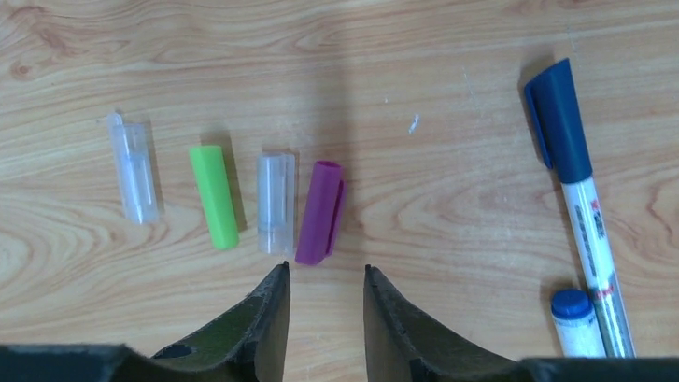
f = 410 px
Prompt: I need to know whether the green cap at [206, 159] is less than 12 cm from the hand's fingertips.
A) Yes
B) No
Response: A)

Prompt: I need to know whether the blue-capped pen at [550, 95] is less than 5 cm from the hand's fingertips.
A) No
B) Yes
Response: A)

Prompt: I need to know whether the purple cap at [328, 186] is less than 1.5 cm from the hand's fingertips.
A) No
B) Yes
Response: A)

